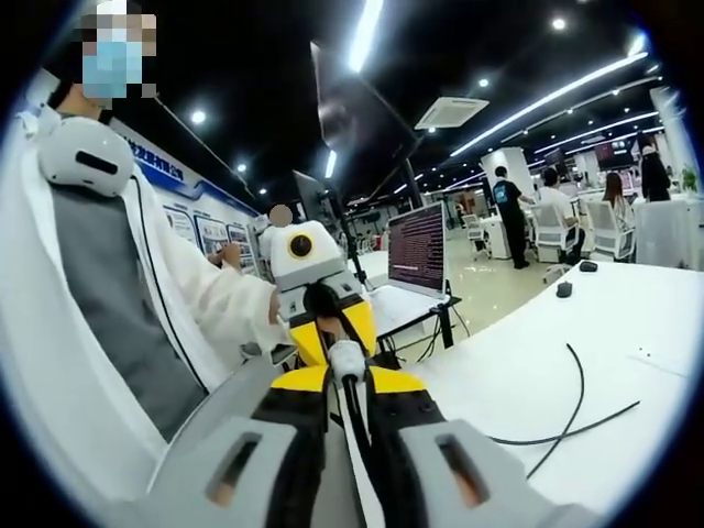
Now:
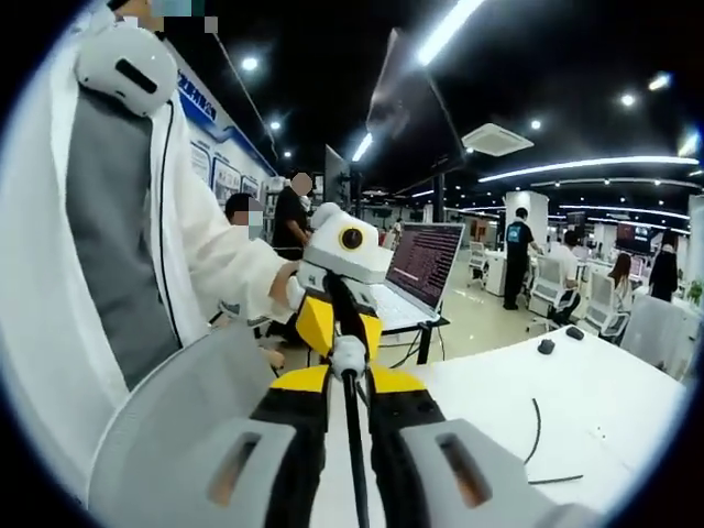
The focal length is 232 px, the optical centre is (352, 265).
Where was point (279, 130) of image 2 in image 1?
[248, 171]
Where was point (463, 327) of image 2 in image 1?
[484, 300]
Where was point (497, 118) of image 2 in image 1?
[446, 89]
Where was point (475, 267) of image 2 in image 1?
[476, 239]
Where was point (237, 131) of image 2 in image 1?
[208, 184]
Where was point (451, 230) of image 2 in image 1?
[433, 210]
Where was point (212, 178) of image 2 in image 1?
[199, 235]
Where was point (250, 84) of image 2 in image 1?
[204, 135]
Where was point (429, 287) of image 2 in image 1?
[430, 272]
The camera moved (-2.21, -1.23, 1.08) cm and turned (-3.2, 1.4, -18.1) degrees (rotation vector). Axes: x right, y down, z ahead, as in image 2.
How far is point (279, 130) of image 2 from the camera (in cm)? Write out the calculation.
Same point in image 1: (248, 171)
Lens distortion: too large to triangulate
Depth ≈ 303.1 cm
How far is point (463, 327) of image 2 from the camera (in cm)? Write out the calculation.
Same point in image 1: (484, 300)
Lens distortion: too large to triangulate
Depth ≈ 253.8 cm
